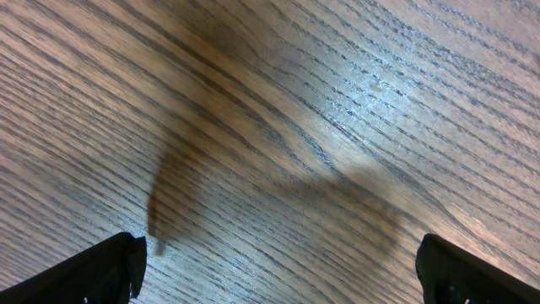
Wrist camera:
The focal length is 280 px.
Depth of point x=332, y=231 from the viewer in cm? Reply in plain English.
Answer: Roughly 10.8 centimeters from the viewpoint.
Tell me how far into the scene point x=315, y=130 sits, measured from the camera. Give it in cm. Reply in plain English.
Answer: Maybe 9.9 centimeters.
distance camera point x=494, y=219
Give it in cm. Reply in plain English.
Answer: 10.9 centimeters.
Give me the range from the camera to point x=299, y=62. Give it in cm. Reply in plain English.
Answer: Depth: 9.3 centimeters.
